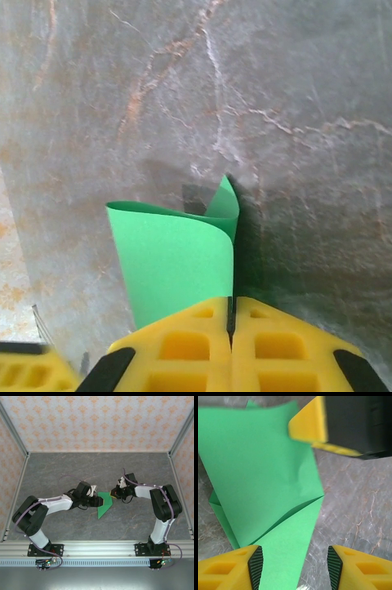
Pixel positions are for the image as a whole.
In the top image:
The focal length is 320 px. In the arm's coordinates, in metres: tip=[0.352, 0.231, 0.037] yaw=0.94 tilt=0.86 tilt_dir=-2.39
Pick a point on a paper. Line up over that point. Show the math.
Paper: pixel (179, 257)
Spot straight below the gripper: (278, 288)
Gap right in the picture: about -0.036 m
Gap up in the picture: about 0.002 m
Picture right, in the arm's axes = (cos(yaw), sin(yaw)) = (cos(0.94), sin(0.94)) = (0.590, 0.808)
Picture up, in the arm's axes = (-sin(yaw), cos(yaw)) = (-0.808, 0.590)
Move = gap right * picture right + gap up * picture up = -0.036 * (0.590, 0.808) + 0.002 * (-0.808, 0.590) = (-0.023, -0.028) m
Target = tip + move = (0.352, 0.231) + (-0.023, -0.028) = (0.329, 0.203) m
Length of the move = sqrt((-0.023)^2 + (-0.028)^2) = 0.036 m
Lined up to begin with (within 0.02 m)? 0.036 >= 0.02, so no
